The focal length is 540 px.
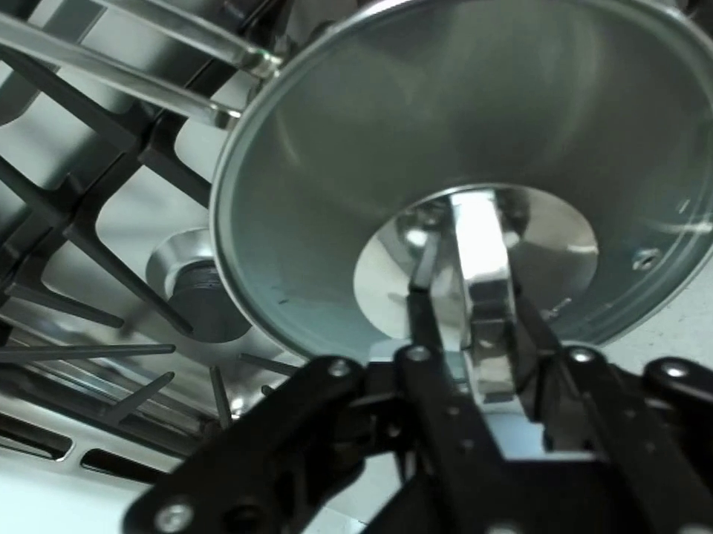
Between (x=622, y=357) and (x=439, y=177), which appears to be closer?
(x=439, y=177)

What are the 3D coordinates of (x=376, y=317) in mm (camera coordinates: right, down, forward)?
(8, 19, 209)

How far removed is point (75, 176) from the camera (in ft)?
1.041

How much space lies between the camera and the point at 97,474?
48.4cm

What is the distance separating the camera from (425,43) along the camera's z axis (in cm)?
14.3

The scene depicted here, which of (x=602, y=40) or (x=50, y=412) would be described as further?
(x=50, y=412)

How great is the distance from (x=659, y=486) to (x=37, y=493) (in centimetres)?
53.9

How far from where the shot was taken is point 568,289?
201 mm

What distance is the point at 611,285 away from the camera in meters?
0.203

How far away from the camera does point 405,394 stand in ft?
0.365

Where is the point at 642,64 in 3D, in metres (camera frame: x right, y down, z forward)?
(0.077, -0.055, 0.147)

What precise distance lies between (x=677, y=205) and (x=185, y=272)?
0.334 metres

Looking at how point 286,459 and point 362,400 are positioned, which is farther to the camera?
point 362,400

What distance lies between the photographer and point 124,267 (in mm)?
341

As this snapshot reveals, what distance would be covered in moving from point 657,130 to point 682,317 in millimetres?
349

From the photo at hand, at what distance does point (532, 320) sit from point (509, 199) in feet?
0.159

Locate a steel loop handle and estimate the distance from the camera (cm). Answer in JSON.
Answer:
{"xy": [481, 253], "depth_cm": 16.4}

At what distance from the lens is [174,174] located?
292mm
